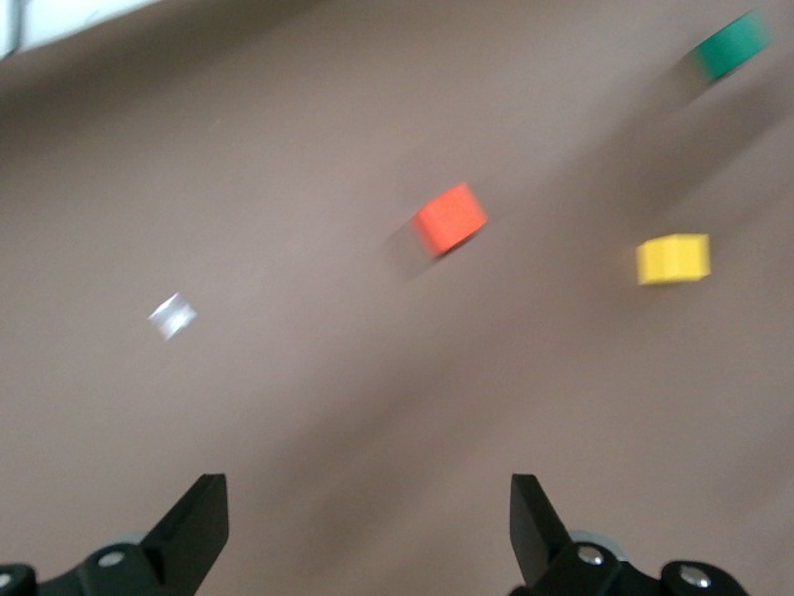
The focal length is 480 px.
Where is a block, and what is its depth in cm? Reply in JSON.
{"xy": [453, 216], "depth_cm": 49.3}
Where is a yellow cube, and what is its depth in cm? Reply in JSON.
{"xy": [668, 260], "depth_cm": 55.2}
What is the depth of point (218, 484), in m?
0.145
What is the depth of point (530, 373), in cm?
55.5
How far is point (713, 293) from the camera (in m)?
0.617
